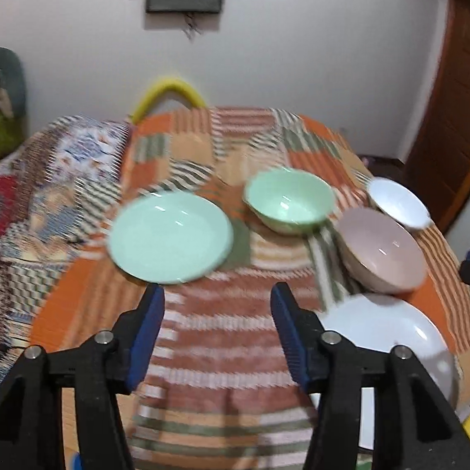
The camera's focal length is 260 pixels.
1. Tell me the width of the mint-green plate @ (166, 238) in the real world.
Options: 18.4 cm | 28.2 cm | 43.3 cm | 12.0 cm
18.4 cm
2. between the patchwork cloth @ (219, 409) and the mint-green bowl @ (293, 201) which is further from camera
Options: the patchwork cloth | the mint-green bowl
the mint-green bowl
